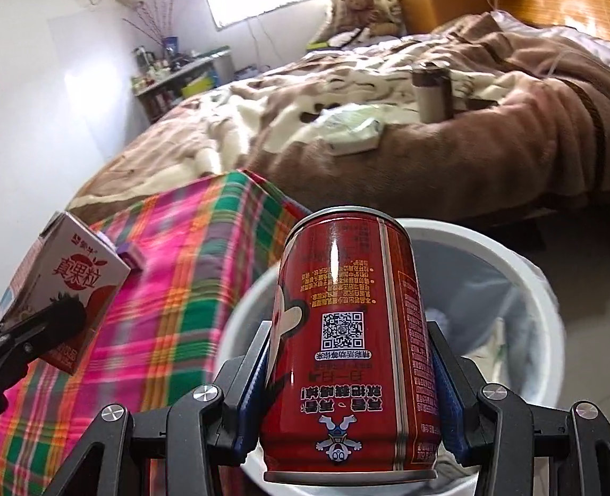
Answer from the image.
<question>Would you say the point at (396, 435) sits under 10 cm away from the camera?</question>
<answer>yes</answer>
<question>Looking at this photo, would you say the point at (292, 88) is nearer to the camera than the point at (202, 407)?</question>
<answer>no</answer>
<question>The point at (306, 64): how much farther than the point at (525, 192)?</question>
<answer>85.0 cm</answer>
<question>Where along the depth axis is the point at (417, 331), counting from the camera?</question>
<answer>8.4 cm</answer>
